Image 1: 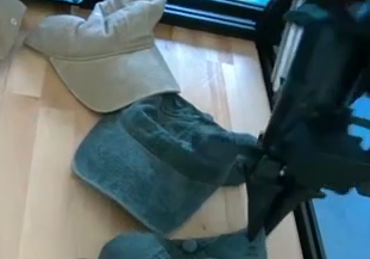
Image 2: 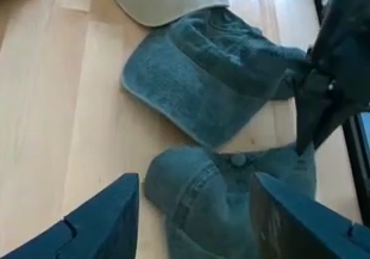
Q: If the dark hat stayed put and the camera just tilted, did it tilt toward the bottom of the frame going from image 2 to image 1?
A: no
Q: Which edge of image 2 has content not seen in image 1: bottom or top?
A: bottom
